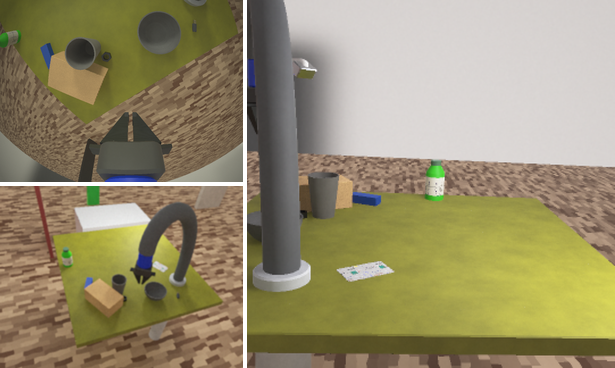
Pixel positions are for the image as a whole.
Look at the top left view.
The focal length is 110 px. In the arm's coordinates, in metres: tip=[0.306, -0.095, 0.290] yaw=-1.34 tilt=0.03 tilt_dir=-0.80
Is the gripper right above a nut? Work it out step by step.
Nut: pixel (104, 58)
Spot straight below the gripper: (128, 72)
Error right in the picture ≈ -0.070 m
Error up in the picture ≈ 0.048 m
Picture right, in the arm's axes = (cos(yaw), sin(yaw)) = (cos(-1.34), sin(-1.34)) = (0.229, -0.973)
Picture up, in the arm's axes = (-sin(yaw), cos(yaw)) = (0.973, 0.229)
Move = error right * picture right + error up * picture up = -0.070 * (0.229, -0.973) + 0.048 * (0.973, 0.229) = (0.031, 0.079) m
Target = tip + move = (0.306, -0.095) + (0.031, 0.079) = (0.337, -0.016) m
Length of the move = sqrt(0.031^2 + 0.079^2) = 0.085 m
Lined up (within 0.02 m)? 0.085 >= 0.02, so no
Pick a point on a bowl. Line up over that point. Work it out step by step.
Bowl: pixel (159, 32)
Spot straight below the gripper: (128, 72)
Error right in the picture ≈ 0.087 m
Error up in the picture ≈ 0.124 m
Picture right, in the arm's axes = (cos(yaw), sin(yaw)) = (cos(-1.34), sin(-1.34)) = (0.229, -0.973)
Picture up, in the arm's axes = (-sin(yaw), cos(yaw)) = (0.973, 0.229)
Move = error right * picture right + error up * picture up = 0.087 * (0.229, -0.973) + 0.124 * (0.973, 0.229) = (0.141, -0.056) m
Target = tip + move = (0.306, -0.095) + (0.141, -0.056) = (0.447, -0.151) m
Length of the move = sqrt(0.141^2 + (-0.056)^2) = 0.152 m
Lined up already (within 0.02 m)? 0.152 >= 0.02, so no
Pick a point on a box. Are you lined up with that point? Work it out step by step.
Box: pixel (75, 78)
Spot straight below the gripper: (128, 72)
Error right in the picture ≈ -0.140 m
Error up in the picture ≈ 0.015 m (measured in the arm's xy plane; from this camera angle, the point appears below the landing spot)
Picture right, in the arm's axes = (cos(yaw), sin(yaw)) = (cos(-1.34), sin(-1.34)) = (0.229, -0.973)
Picture up, in the arm's axes = (-sin(yaw), cos(yaw)) = (0.973, 0.229)
Move = error right * picture right + error up * picture up = -0.140 * (0.229, -0.973) + 0.015 * (0.973, 0.229) = (-0.017, 0.140) m
Target = tip + move = (0.306, -0.095) + (-0.017, 0.140) = (0.289, 0.045) m
Length of the move = sqrt((-0.017)^2 + 0.140^2) = 0.141 m
Lined up (within 0.02 m)? 0.141 >= 0.02, so no
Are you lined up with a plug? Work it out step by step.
Plug: pixel (194, 26)
Spot straight below the gripper: (128, 72)
Error right in the picture ≈ 0.196 m
Error up in the picture ≈ 0.161 m
Picture right, in the arm's axes = (cos(yaw), sin(yaw)) = (cos(-1.34), sin(-1.34)) = (0.229, -0.973)
Picture up, in the arm's axes = (-sin(yaw), cos(yaw)) = (0.973, 0.229)
Move = error right * picture right + error up * picture up = 0.196 * (0.229, -0.973) + 0.161 * (0.973, 0.229) = (0.202, -0.154) m
Target = tip + move = (0.306, -0.095) + (0.202, -0.154) = (0.508, -0.249) m
Length of the move = sqrt(0.202^2 + (-0.154)^2) = 0.254 m
Lined up (within 0.02 m)? 0.254 >= 0.02, so no
